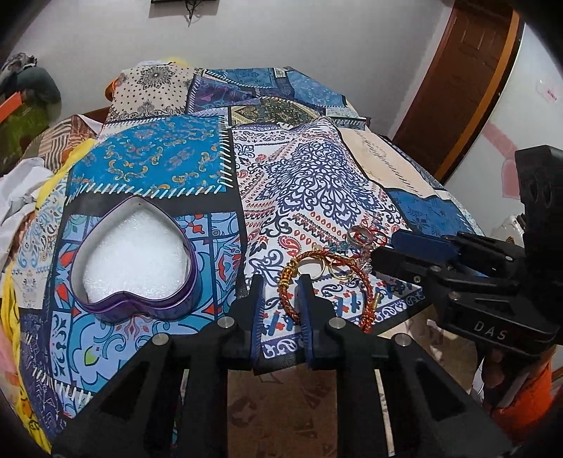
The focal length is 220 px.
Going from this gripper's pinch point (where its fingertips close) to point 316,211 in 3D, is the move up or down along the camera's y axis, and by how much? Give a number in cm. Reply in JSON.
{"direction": "up", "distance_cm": 4.7}

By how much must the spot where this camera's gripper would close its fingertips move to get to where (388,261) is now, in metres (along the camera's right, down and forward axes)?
(0.071, -0.012, 0.000)

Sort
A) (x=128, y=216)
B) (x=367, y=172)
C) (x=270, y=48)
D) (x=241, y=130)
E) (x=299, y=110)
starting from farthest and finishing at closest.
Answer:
1. (x=270, y=48)
2. (x=299, y=110)
3. (x=241, y=130)
4. (x=367, y=172)
5. (x=128, y=216)

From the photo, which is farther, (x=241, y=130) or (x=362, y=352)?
(x=241, y=130)

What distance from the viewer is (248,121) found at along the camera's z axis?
1.271 feet

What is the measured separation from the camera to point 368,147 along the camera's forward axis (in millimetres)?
364

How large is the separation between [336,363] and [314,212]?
12.5 centimetres

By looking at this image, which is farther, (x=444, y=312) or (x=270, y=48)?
(x=270, y=48)

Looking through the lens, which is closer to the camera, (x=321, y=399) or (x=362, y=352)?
(x=362, y=352)

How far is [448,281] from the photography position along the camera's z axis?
8.8 centimetres

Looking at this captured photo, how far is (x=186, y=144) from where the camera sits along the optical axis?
25.2cm

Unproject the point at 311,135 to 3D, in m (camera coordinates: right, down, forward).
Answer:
(0.040, -0.124, 0.274)

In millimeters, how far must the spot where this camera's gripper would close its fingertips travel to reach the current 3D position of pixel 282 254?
22

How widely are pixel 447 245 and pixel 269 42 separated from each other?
152.7 centimetres

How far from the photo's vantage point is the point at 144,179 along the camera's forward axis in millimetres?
206

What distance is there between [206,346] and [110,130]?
55.4cm

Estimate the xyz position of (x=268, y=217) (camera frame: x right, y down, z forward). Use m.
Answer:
(-0.011, -0.008, 0.174)

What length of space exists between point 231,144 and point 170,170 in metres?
0.093

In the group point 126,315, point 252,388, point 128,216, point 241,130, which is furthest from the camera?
point 241,130

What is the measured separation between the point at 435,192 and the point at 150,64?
0.771 metres

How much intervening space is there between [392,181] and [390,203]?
0.276 ft

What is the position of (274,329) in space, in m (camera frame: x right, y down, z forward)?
(-0.004, 0.054, 0.105)

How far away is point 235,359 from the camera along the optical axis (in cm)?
6.6

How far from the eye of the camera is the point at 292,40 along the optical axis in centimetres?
105.0

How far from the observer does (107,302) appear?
98 millimetres

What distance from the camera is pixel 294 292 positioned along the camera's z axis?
125 mm

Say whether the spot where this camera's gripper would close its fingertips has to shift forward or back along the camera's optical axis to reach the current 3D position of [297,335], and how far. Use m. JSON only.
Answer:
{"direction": "back", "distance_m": 0.028}
